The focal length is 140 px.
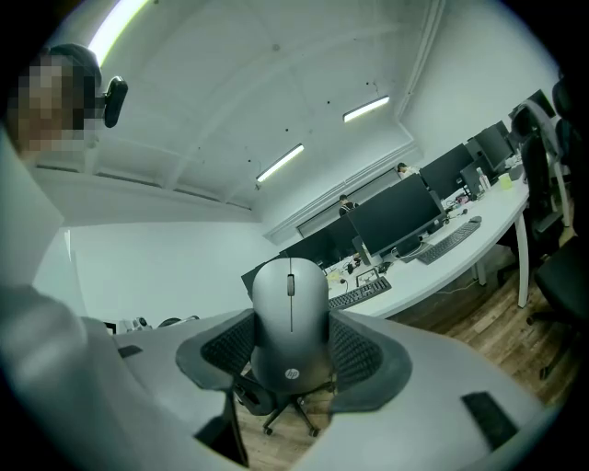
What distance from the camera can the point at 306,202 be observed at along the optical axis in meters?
3.692

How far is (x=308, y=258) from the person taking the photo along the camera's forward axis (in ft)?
4.504

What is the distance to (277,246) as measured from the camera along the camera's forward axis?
4.325m

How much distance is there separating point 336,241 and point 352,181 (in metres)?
2.881

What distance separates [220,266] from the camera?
7.484 ft

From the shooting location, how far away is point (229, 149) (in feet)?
7.698

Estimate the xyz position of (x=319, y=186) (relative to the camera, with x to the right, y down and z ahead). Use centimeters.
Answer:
(70.3, -147.6, 366.9)

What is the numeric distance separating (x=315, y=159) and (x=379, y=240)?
367.5 cm

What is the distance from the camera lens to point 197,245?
2.117 m

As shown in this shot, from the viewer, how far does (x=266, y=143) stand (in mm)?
2637

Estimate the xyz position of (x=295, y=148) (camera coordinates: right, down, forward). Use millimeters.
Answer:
(29, -1804, 2463)

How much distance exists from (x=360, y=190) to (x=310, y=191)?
4.820ft

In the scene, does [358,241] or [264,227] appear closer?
[358,241]

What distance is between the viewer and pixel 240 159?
2.713m

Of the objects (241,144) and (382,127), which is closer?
(241,144)

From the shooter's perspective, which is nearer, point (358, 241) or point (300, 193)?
point (358, 241)

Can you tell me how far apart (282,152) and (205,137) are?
1.861 metres

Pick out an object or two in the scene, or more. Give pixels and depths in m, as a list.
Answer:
- grey mouse (290,314): 0.099 m
